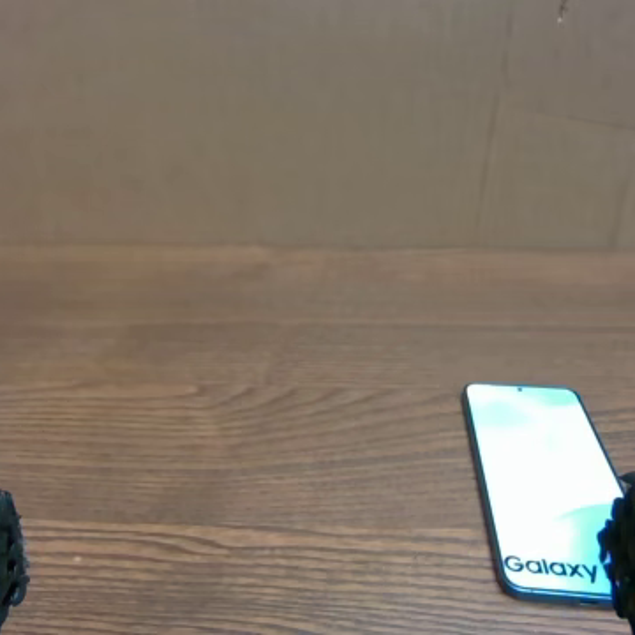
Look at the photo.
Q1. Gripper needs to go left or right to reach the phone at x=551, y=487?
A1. Right.

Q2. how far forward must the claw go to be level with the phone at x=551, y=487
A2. Roughly 6.7in.

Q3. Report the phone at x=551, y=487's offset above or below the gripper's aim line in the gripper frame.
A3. Down: 5.8in.

